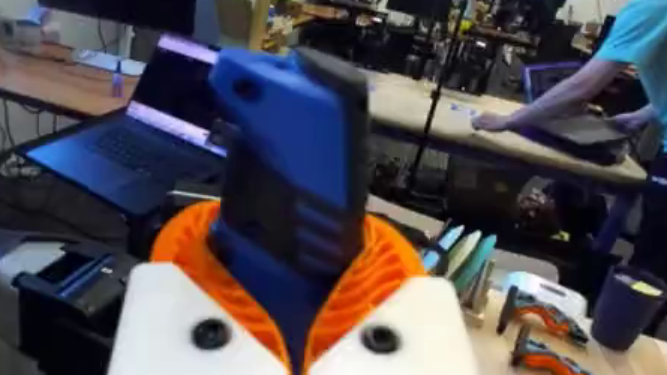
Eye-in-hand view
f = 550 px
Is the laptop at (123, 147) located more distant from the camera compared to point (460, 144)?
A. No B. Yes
A.
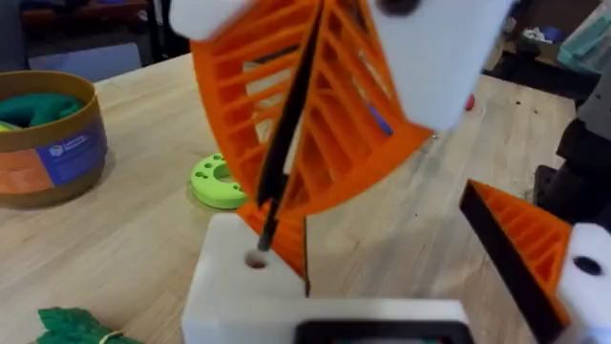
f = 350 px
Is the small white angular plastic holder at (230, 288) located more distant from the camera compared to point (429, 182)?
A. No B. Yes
A.
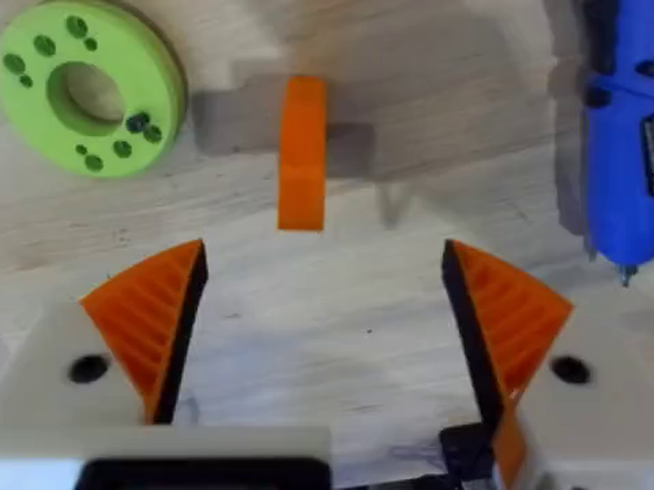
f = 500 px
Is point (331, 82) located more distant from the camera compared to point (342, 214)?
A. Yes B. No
B.
